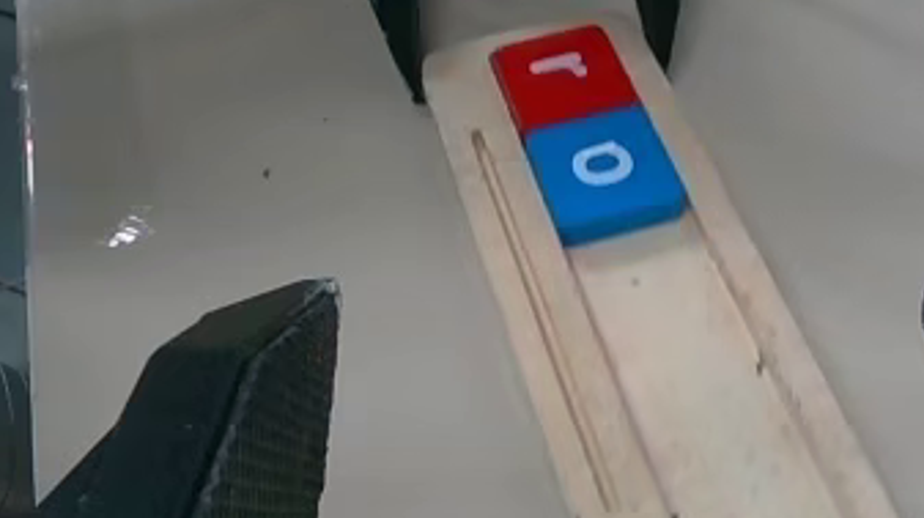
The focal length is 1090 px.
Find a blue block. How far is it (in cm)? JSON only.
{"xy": [607, 176], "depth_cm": 26.0}
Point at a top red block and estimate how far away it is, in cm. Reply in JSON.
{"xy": [563, 75], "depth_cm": 28.0}
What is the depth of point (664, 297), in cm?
24.6
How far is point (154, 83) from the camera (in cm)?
28.5
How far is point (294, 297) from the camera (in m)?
0.095
